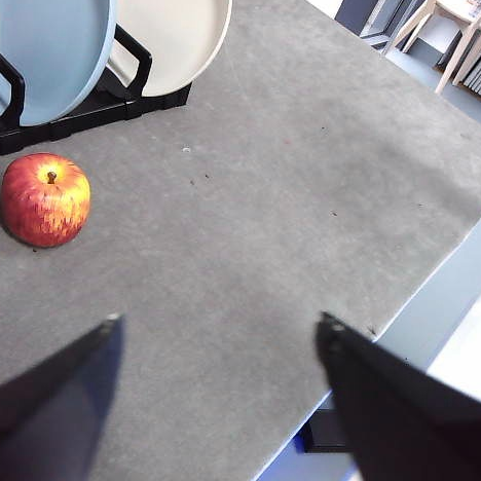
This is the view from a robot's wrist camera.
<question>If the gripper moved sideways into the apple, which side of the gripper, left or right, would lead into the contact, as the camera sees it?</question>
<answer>left</answer>
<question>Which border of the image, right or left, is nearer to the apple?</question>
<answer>left</answer>
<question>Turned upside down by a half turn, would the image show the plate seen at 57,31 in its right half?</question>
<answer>yes</answer>
